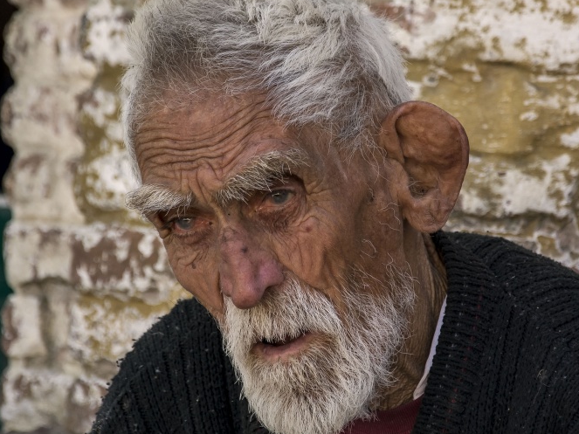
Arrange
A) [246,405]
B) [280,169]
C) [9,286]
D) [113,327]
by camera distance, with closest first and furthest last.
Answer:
[280,169]
[246,405]
[113,327]
[9,286]

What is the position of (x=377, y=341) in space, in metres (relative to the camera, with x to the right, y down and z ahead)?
(0.18, 0.25, 1.86)

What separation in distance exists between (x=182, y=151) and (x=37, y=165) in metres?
1.17

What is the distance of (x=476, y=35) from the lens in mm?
2247

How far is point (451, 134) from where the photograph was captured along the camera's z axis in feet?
6.03

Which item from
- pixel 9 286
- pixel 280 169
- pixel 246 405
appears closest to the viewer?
pixel 280 169

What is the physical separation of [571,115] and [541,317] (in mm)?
615

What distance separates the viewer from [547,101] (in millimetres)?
2235

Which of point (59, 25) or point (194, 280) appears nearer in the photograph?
point (194, 280)

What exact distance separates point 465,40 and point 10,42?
4.72ft

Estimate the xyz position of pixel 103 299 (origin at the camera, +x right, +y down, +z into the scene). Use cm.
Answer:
(-54, 24, 267)

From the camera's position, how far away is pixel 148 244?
258 centimetres

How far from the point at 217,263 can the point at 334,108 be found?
1.24 feet

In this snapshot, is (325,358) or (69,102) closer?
(325,358)

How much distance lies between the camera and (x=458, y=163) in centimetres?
187

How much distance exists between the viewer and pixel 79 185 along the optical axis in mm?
2688

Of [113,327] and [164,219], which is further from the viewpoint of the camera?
[113,327]

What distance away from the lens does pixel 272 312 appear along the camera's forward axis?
176 centimetres

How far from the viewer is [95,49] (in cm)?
264

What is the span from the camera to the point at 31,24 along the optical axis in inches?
111

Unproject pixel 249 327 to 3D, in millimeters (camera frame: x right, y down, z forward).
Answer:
(-77, 211, 1779)

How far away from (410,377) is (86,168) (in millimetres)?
1187

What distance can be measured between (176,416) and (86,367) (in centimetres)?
65
